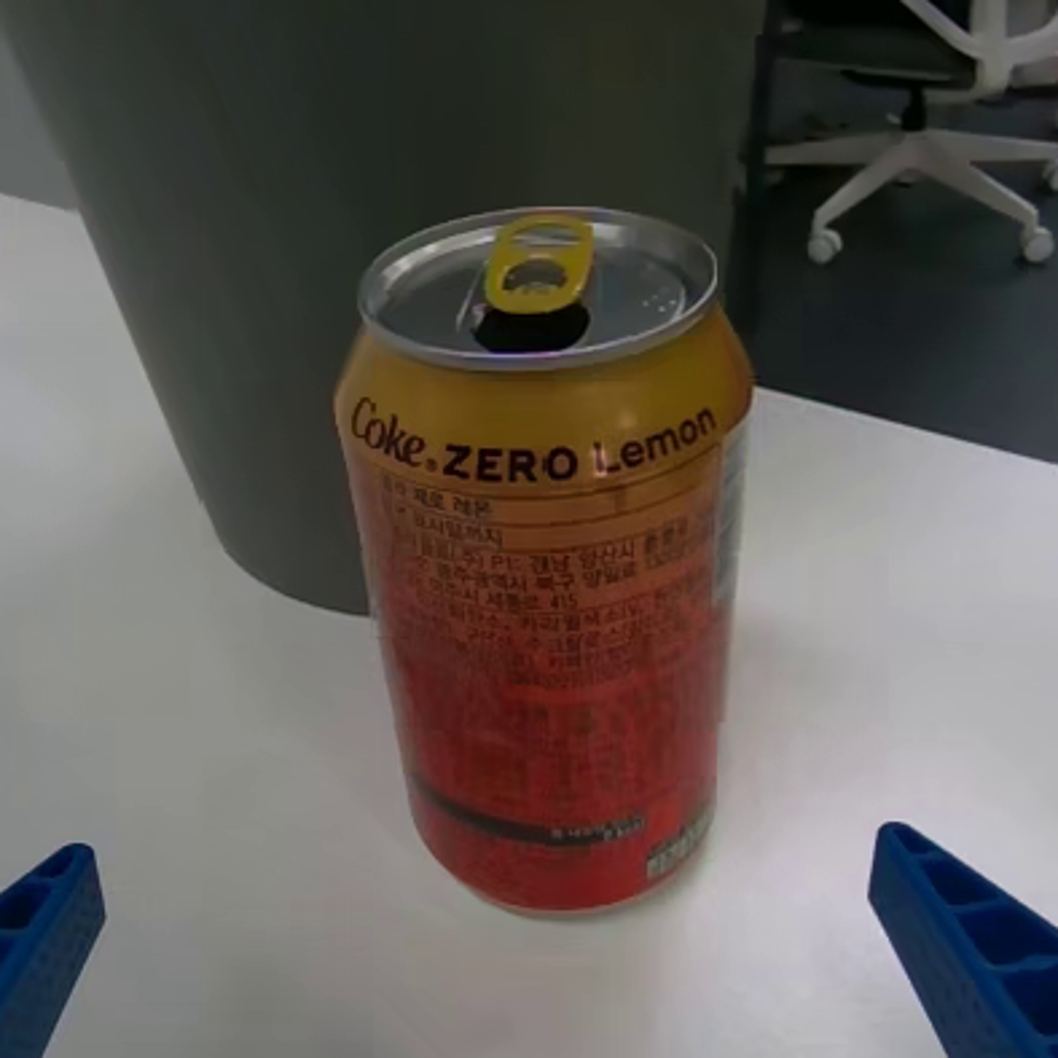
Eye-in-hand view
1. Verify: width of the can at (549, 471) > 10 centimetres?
No
